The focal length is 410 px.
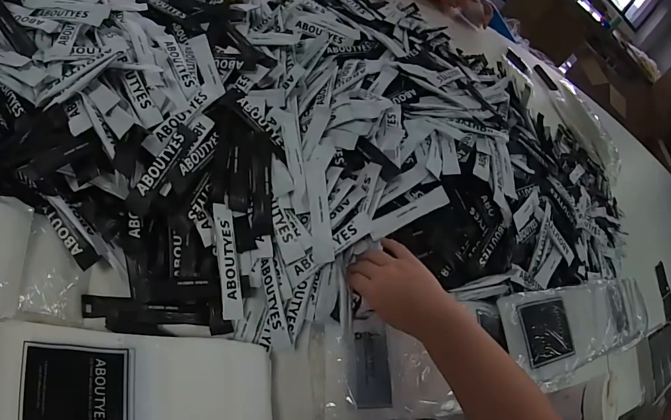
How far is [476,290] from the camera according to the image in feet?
1.59

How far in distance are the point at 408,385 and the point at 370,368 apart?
4.9cm

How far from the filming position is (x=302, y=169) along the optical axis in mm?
475

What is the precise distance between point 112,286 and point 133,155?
0.452 feet

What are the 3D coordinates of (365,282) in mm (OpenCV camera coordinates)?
(33, 75, 426)

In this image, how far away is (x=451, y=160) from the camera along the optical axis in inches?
20.74

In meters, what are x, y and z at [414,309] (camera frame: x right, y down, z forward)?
(0.080, 0.093, 0.380)

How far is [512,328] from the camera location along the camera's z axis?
18.64 inches

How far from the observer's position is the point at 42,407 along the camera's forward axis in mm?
259

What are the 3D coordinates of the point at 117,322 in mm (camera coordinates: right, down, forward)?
(-202, 111, 337)

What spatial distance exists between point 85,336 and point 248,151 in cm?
26.6

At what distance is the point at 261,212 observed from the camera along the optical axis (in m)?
0.45

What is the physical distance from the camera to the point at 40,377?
0.27 m

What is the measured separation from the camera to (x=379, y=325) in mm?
457

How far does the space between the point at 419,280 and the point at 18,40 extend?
0.53m

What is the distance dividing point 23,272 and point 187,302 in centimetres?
17.2

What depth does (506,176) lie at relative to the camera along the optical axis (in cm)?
57.6
